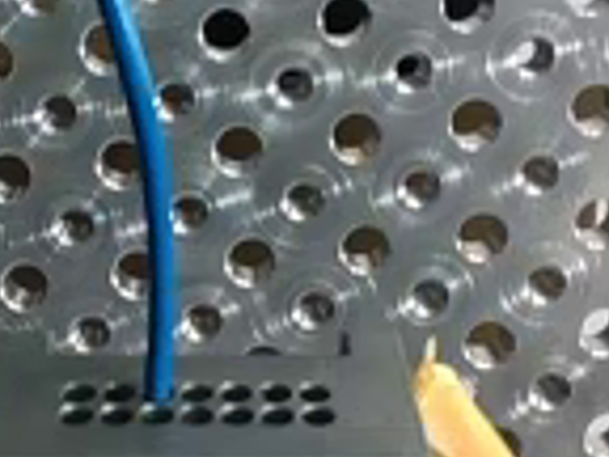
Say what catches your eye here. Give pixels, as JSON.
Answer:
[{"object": "blue cable", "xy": [124, 40]}, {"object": "dark grey connector", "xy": [200, 437]}]

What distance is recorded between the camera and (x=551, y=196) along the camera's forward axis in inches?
8.77

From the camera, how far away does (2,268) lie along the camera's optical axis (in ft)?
0.71

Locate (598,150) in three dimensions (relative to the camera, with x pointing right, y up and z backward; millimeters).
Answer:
(49, 13, -221)

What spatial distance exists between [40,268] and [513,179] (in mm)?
83

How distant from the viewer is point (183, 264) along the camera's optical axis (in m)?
0.22

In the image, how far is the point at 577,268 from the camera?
227mm

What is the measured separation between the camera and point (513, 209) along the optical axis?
0.731 ft

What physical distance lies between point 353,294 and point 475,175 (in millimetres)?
29

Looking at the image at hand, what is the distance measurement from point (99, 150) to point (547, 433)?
95 millimetres

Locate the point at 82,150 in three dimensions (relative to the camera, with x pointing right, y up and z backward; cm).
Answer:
(-3.8, 1.3, -21.3)

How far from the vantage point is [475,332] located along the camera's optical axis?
0.23 m

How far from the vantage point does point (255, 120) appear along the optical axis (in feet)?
0.70

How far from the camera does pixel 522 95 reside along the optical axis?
21.8 cm
